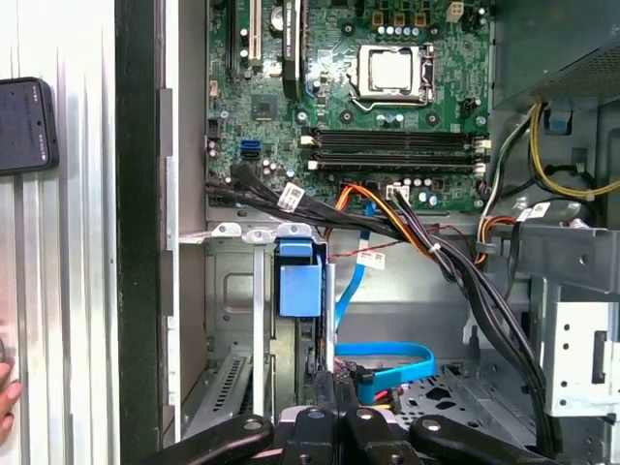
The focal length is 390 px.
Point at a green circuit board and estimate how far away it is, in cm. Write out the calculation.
Pixel: (369, 97)
Endpoints: (209, 99), (486, 106)
Size in pixels = sqrt((486 - 209)**2 + (106 - 99)**2) = 277 px
Real size ~ 24.1 cm
Depth = focal length * real size / size in pixels = 390 * 24.1 / 277 = 33.9 cm
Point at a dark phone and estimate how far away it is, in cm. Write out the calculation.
Pixel: (27, 123)
Endpoints: (29, 77), (29, 171)
Size in pixels = 171 - 77 = 94 px
Real size ~ 8.0 cm
Depth = focal length * real size / size in pixels = 390 * 8.0 / 94 = 33.2 cm
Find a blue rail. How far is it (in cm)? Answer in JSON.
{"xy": [298, 280], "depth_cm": 19.6}
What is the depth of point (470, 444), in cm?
10.6
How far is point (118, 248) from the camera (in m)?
0.175
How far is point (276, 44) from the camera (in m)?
0.326
